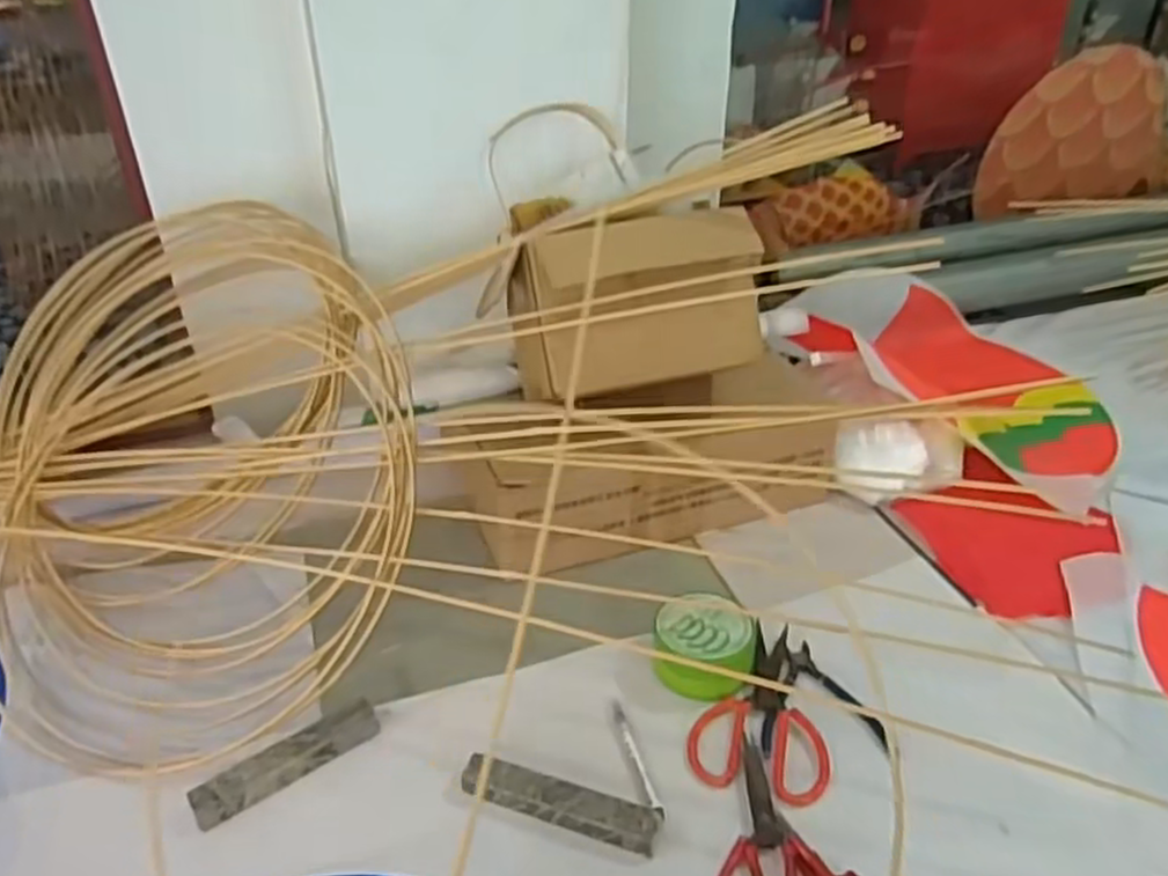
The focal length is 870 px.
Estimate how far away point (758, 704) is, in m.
0.84
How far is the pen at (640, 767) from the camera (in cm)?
81.2
